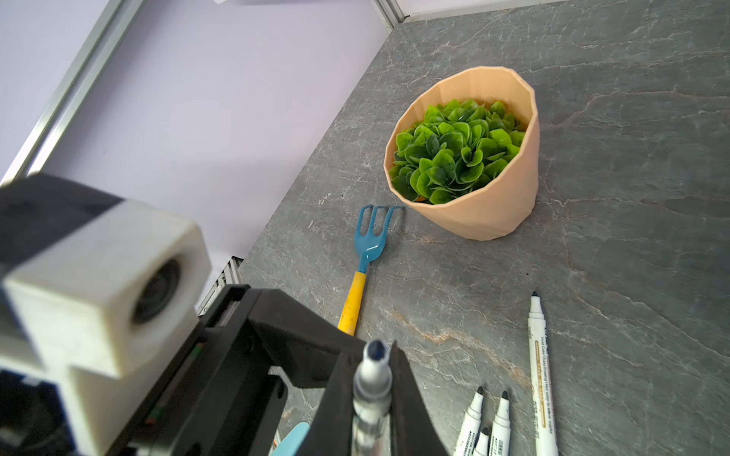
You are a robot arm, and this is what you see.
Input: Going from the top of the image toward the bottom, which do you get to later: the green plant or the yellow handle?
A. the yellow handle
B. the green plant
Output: A
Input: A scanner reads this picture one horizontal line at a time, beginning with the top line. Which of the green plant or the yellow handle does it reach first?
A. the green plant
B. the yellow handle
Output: A
